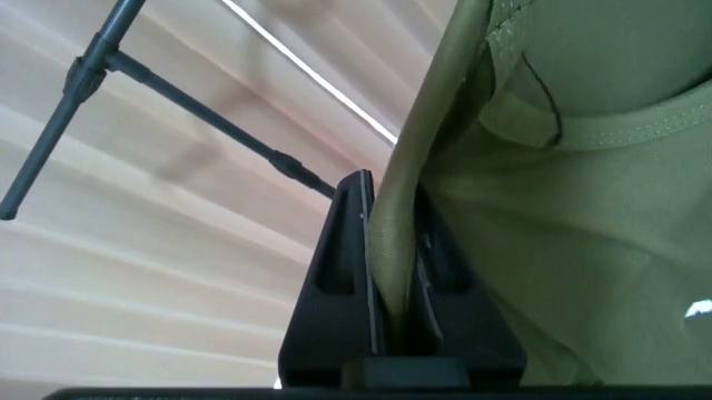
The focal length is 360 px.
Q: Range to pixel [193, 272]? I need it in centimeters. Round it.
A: 99
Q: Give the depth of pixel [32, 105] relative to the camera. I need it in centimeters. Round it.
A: 64
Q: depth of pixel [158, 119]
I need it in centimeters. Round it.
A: 73
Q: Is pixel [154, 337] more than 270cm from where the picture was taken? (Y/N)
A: N
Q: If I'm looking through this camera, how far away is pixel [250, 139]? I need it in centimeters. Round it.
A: 55
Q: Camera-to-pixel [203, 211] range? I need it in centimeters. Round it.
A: 89
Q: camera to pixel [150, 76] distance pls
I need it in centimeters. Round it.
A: 45
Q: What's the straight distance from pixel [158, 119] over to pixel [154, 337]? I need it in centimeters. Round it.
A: 72
